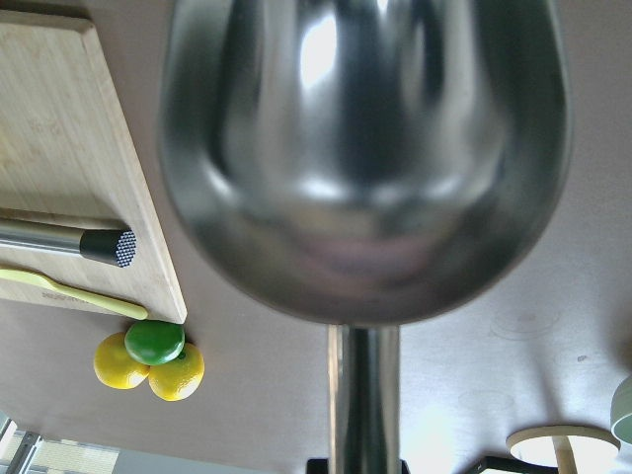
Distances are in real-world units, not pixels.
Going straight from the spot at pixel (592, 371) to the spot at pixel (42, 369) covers 765 millimeters.
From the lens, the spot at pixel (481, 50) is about 134 millimeters away.
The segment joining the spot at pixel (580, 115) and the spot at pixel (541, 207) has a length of 160 millimeters.
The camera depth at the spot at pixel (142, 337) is 500 millimeters.
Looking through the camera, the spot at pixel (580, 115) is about 273 millimeters away.
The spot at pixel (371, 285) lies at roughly 124 millimeters from the camera.
